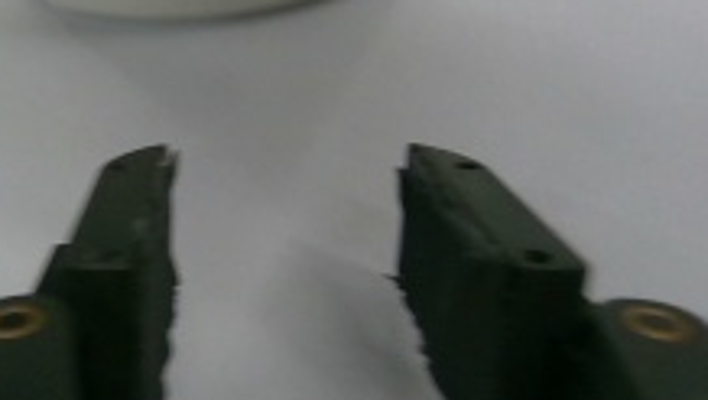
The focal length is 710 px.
> Say the depth of the point at (706, 239). Use meters. Just the number.
0.138
> Seen from the camera, which is farther off, the point at (440, 287) or the point at (514, 115)?
point at (514, 115)
> Find the distance between the point at (423, 108) and the camera. Use meters. Just the number.
0.148
> Can you tell how far the point at (644, 154) is from the camera (meters)? Just the number.
0.145
> Which one is less deep in the scene, the point at (459, 164) or the point at (297, 375)?
point at (459, 164)
> In the actual world, the point at (514, 115) is how far from the point at (644, 154) (meters)? Just the number.
0.024
> Based on this photo, what's the distance between the point at (459, 164) and the point at (423, 108) (meters)? Just the number.
0.054
